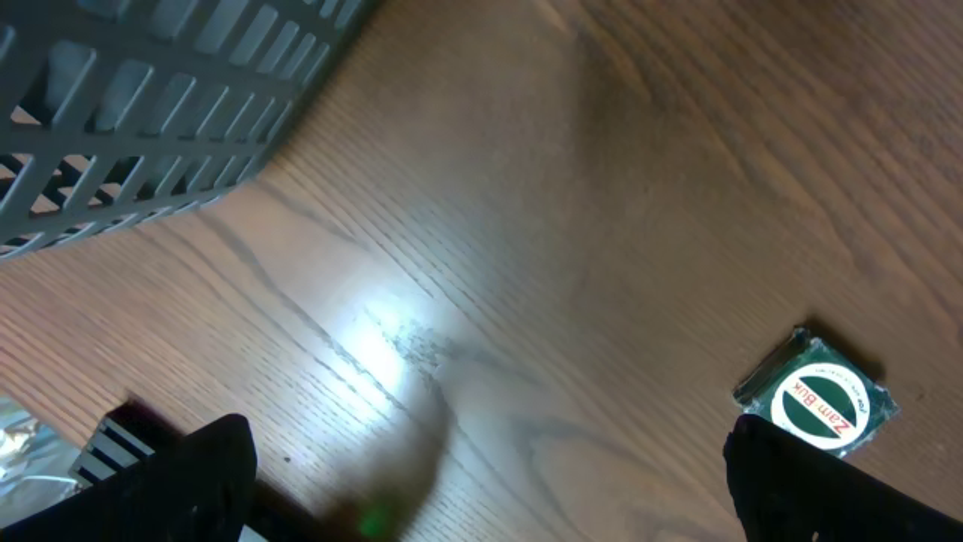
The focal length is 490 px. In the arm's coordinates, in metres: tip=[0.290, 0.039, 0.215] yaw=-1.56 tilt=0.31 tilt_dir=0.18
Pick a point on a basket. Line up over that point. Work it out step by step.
Basket: pixel (151, 104)
Where the gripper would land: (501, 272)
Gap right in the picture ~ -0.119 m
Gap up in the picture ~ 0.079 m
Picture right, in the arm's axes = (cos(yaw), sin(yaw)) = (cos(-1.56), sin(-1.56)) = (0.011, -1.000)
Picture up, in the arm's axes = (-sin(yaw), cos(yaw)) = (1.000, 0.011)
Move = gap right * picture right + gap up * picture up = -0.119 * (0.011, -1.000) + 0.079 * (1.000, 0.011) = (0.078, 0.120) m
New position = tip + move = (0.290, 0.039) + (0.078, 0.120) = (0.368, 0.159) m
Distance to move = sqrt(0.078**2 + 0.120**2) = 0.143 m
Lined up before moving (within 0.02 m)? 0.143 >= 0.02, so no
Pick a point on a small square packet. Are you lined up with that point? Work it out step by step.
Small square packet: pixel (814, 395)
Where the gripper would land: (501, 272)
Gap right in the picture ~ 0.188 m
Gap up in the picture ~ -0.067 m
Picture right, in the arm's axes = (cos(yaw), sin(yaw)) = (cos(-1.56), sin(-1.56)) = (0.011, -1.000)
Picture up, in the arm's axes = (-sin(yaw), cos(yaw)) = (1.000, 0.011)
Move = gap right * picture right + gap up * picture up = 0.188 * (0.011, -1.000) + (-0.067) * (1.000, 0.011) = (-0.065, -0.189) m
New position = tip + move = (0.290, 0.039) + (-0.065, -0.189) = (0.225, -0.150) m
Distance to move = sqrt((-0.065)**2 + (-0.189)**2) = 0.200 m
Lined up (within 0.02 m)? 0.200 >= 0.02, so no
